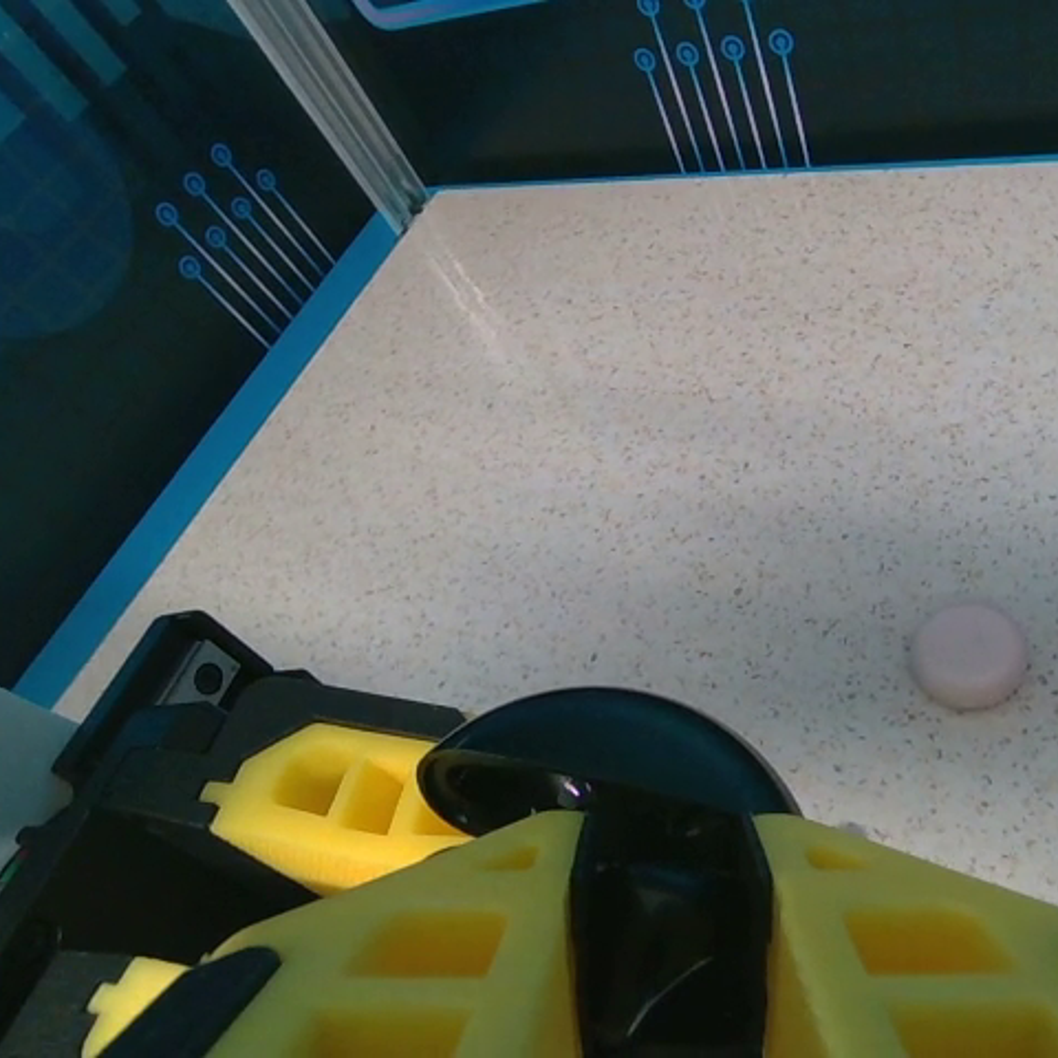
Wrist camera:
Planning a pinch grasp: is the closed pink case located at x=968, y=655 narrower than the 0.03 m finger gap?
Options: Yes | No
Answer: No
Where along the depth axis is the closed pink case located at x=968, y=655, counting from the camera?
Options: 0.384 m | 0.176 m | 0.081 m | 0.835 m
Answer: 0.384 m
